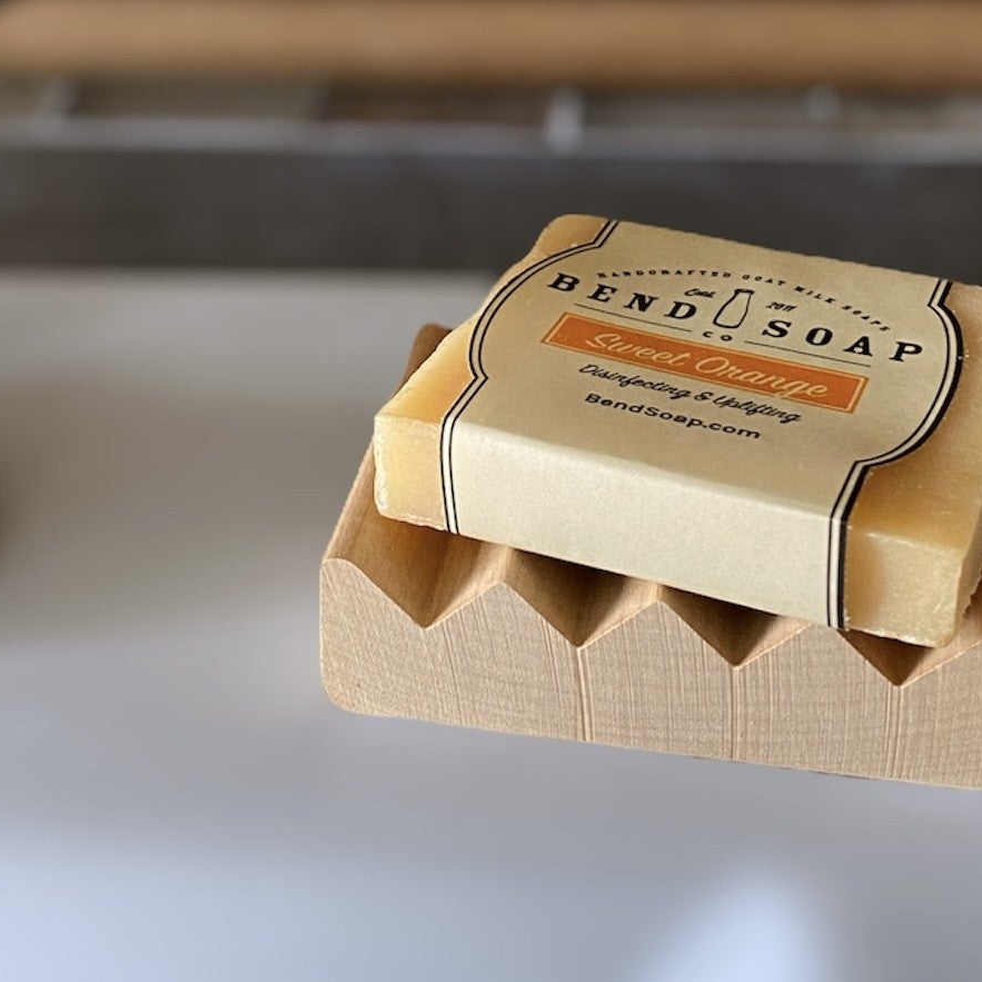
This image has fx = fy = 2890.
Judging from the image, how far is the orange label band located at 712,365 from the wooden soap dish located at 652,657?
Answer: Best guess: 4.0 centimeters.
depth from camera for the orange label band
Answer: Roughly 37.5 centimeters.
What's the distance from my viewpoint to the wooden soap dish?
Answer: Depth: 38.0 centimeters.
